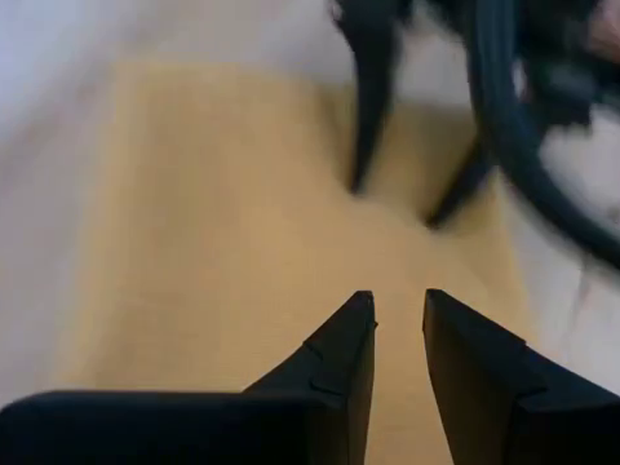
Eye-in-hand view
Q1. Taking depth into account, what's the distance between point (593, 287) and point (41, 368)?
A1. 26.0 centimeters.

Q2. depth of the yellow cloth seen at (216, 258)
A2. 19.7 centimeters.

Q3. What is the distance between the camera and point (313, 203)?
A3. 21.2 centimeters.

Q4. Camera distance of point (271, 176)?
A4. 21.6 centimeters.

Q5. Could you estimate how far point (593, 287) is from the camera?
A5. 20.9 centimeters.

